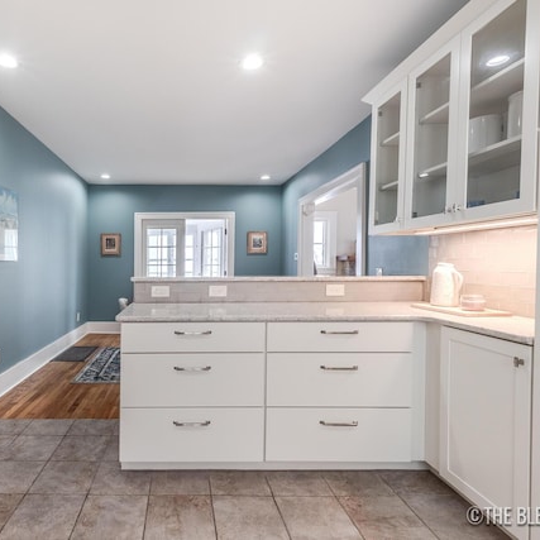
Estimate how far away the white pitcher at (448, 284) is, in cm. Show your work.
Edges: (446, 262), (446, 306)
Real size ≈ 25.7 cm
Size in the image = 306 - 262 = 44 px
Focal length ≈ 380 px
Distance = focal length * real size / size in the image = 380 * 25.7 / 44 = 222.0 cm
